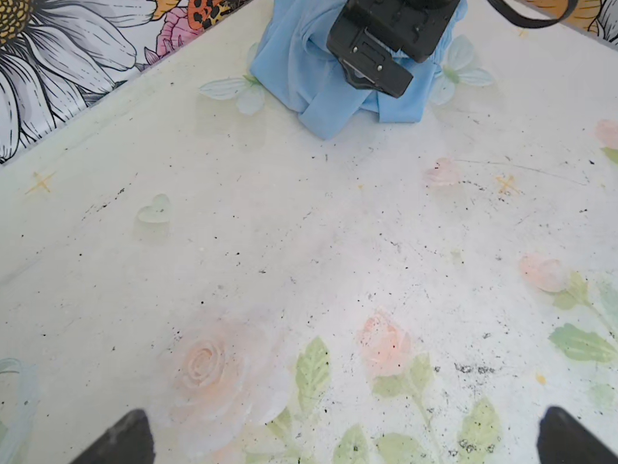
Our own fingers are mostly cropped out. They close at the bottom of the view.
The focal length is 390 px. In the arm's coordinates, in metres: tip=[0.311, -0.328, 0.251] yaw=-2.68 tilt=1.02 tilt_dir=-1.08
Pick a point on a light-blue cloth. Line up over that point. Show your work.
Light-blue cloth: pixel (297, 68)
Where the gripper would land: (358, 460)
Gap right in the picture ≈ -0.062 m
Gap up in the picture ≈ 0.362 m
Picture right, in the arm's axes = (cos(yaw), sin(yaw)) = (cos(-2.68), sin(-2.68)) = (-0.895, -0.445)
Picture up, in the arm's axes = (-sin(yaw), cos(yaw)) = (0.445, -0.895)
Move = gap right · picture right + gap up · picture up = -0.062 · (-0.895, -0.445) + 0.362 · (0.445, -0.895) = (0.217, -0.296) m
New position = tip + move = (0.311, -0.328) + (0.217, -0.296) = (0.528, -0.624) m
Length of the move = √(0.217² + (-0.296)²) = 0.367 m
Lined up before moving (within 0.02 m)? 0.367 ≥ 0.02, so no
